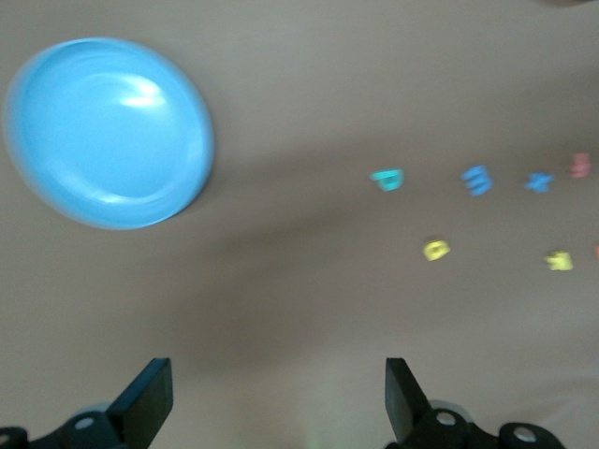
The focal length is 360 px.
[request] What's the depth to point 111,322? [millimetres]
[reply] It's roughly 480 mm from the lens.
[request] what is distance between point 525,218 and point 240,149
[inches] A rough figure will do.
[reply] Looks like 16 in.
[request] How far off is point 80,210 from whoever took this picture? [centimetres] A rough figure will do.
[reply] It's roughly 41 cm from the lens.
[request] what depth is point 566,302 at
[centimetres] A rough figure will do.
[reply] It's roughly 57 cm from the lens.
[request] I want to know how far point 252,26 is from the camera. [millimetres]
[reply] Roughly 386 mm.
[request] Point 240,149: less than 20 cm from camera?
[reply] No
